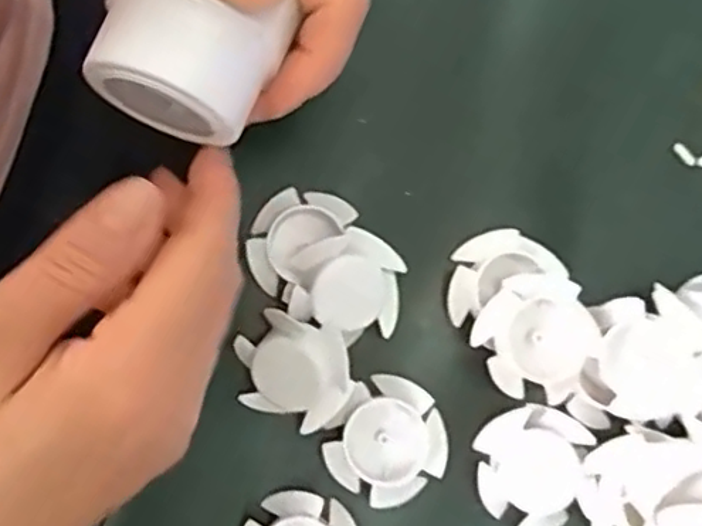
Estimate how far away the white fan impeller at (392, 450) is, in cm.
26.8
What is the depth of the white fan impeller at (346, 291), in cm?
27.1
